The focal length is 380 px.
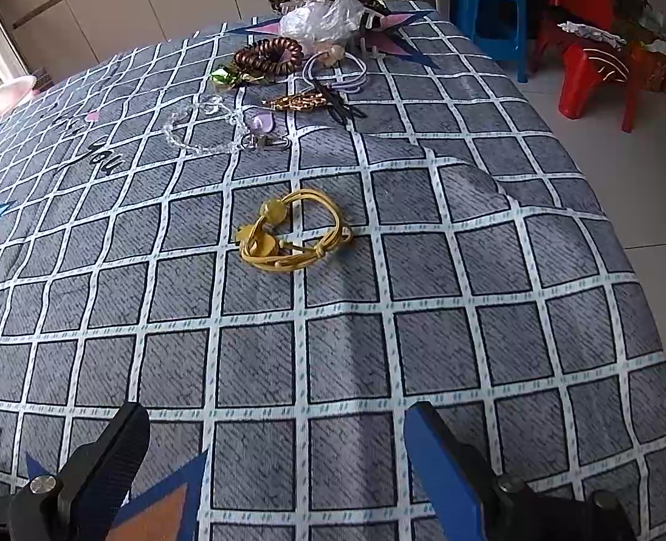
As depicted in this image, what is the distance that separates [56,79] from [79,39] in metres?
0.218

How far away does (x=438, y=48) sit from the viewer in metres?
0.311

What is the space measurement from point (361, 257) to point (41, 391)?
188 mm

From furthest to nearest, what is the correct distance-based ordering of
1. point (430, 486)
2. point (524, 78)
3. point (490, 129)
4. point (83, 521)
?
point (524, 78), point (490, 129), point (430, 486), point (83, 521)

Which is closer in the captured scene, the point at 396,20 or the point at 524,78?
the point at 396,20

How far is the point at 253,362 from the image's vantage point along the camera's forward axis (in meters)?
0.156

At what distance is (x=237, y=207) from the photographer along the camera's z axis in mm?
205

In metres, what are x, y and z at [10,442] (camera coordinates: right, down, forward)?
(-0.177, 0.093, 0.133)

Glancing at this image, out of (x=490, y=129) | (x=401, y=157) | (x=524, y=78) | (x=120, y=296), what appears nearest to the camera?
(x=120, y=296)

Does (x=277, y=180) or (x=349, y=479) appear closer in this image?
(x=349, y=479)

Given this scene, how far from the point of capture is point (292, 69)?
0.285 meters

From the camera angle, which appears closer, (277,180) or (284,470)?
(284,470)

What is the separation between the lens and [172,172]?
0.756 feet

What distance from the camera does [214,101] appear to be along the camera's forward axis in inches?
10.56

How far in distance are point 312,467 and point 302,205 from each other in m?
0.132

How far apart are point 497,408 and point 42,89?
139.7cm

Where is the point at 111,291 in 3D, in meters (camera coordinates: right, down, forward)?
(-0.122, 0.010, 0.182)

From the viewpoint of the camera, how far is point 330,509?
12.1cm

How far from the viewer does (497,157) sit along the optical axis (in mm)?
221

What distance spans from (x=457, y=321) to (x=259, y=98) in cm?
21.6

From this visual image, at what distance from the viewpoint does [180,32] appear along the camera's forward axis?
110.8cm

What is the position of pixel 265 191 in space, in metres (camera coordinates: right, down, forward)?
(-0.038, -0.046, 0.210)

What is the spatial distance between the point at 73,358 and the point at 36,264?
0.313 ft
